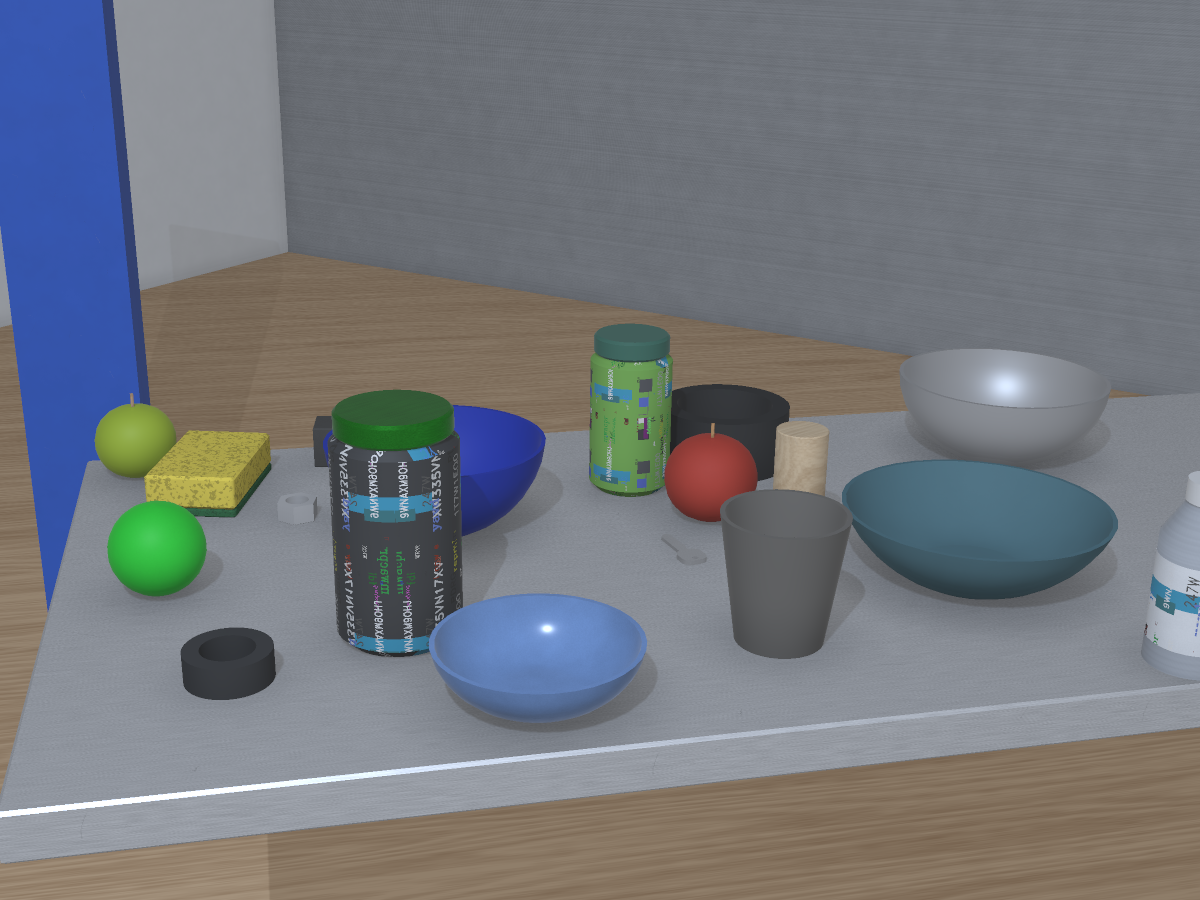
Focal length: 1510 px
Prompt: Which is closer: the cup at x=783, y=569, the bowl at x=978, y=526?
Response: Should be the cup.

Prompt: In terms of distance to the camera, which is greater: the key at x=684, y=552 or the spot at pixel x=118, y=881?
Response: That would be the spot at pixel x=118, y=881.

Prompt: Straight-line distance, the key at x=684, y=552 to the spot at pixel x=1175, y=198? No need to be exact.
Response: I get 111 inches.

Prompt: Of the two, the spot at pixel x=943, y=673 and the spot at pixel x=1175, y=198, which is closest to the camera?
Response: Looks like the spot at pixel x=943, y=673.

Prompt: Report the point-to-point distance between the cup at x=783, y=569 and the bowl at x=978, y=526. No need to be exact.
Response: That's roughly 10 inches.

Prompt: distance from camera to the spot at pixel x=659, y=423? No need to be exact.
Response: It's 44 inches away.

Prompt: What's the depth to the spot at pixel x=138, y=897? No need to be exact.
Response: Estimated at 69 inches.

